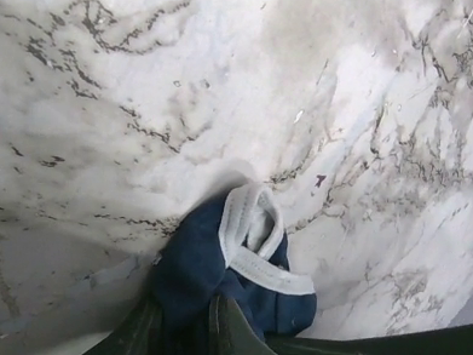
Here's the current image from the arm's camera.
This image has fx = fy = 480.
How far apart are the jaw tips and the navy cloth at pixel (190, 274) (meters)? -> 0.016 m
